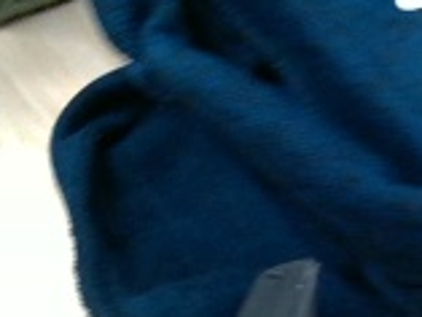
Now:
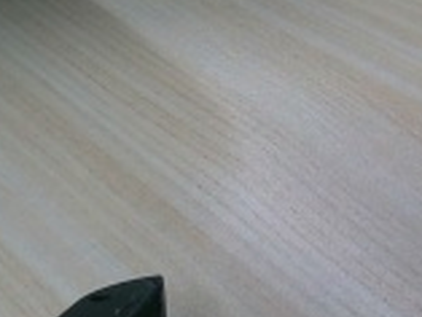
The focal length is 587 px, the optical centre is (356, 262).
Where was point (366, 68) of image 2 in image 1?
out of view
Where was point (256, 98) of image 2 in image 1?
out of view
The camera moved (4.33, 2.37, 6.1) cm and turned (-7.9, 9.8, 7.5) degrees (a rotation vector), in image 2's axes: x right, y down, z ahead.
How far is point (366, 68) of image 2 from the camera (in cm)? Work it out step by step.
In image 1: out of view, so can't triangulate
Depth by eye ≈ 14.0 cm
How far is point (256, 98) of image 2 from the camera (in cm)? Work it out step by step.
In image 1: out of view, so can't triangulate
Depth by eye ≈ 13.6 cm
